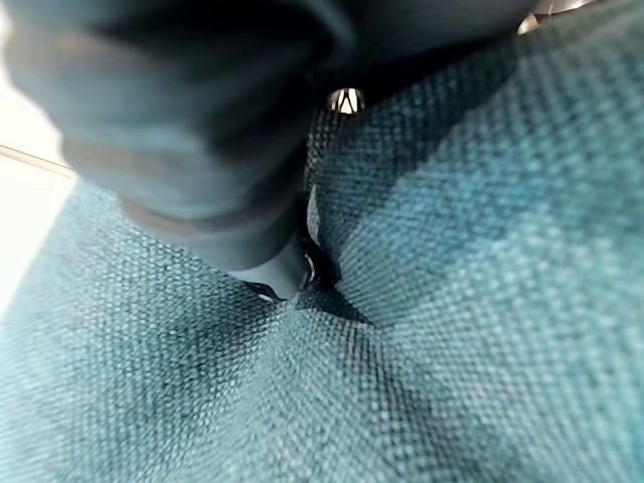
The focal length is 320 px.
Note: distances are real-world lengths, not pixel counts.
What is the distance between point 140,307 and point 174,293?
1.1cm

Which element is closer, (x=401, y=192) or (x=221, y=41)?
(x=221, y=41)

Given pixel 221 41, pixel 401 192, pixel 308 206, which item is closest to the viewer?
pixel 221 41

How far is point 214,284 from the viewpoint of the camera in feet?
0.32

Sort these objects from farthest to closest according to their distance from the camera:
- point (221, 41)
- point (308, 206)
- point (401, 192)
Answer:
point (308, 206) > point (401, 192) > point (221, 41)

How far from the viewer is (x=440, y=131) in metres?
0.06

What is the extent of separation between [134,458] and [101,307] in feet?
0.15

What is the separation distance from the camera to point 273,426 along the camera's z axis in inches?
3.38

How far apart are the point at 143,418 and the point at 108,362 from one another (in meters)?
0.02

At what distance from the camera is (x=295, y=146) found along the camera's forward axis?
6.6cm

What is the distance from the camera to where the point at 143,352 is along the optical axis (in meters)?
0.10

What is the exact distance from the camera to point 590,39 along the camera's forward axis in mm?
46

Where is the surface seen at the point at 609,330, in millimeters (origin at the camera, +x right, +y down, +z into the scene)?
(43, 11, 45)

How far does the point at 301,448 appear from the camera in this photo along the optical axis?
0.08m

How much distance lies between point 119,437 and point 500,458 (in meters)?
0.10

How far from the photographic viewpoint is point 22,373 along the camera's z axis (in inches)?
4.10

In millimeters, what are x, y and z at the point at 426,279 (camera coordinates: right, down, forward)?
(26, 5, 69)

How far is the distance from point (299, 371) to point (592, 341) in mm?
66

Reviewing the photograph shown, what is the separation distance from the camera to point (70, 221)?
0.12 meters

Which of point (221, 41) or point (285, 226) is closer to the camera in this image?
point (221, 41)

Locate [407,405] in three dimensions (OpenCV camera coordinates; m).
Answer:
(0.023, 0.035, 0.074)

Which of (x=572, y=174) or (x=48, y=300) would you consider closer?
(x=572, y=174)

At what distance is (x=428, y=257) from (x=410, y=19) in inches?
1.68
